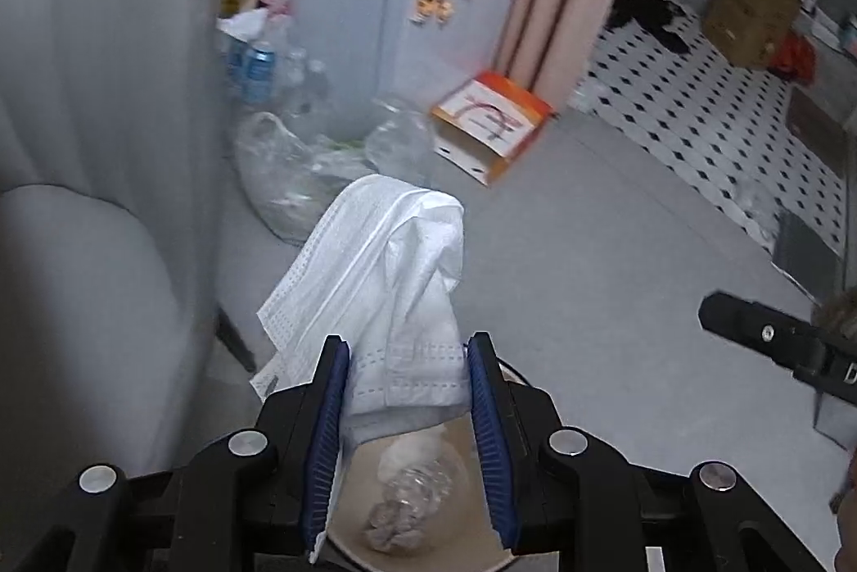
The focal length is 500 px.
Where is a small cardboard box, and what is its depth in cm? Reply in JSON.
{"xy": [488, 120], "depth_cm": 116.2}
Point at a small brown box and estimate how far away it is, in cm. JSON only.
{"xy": [752, 10], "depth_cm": 173.7}
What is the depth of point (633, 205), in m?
1.226
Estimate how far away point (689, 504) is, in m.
0.061
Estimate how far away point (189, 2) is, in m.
0.255
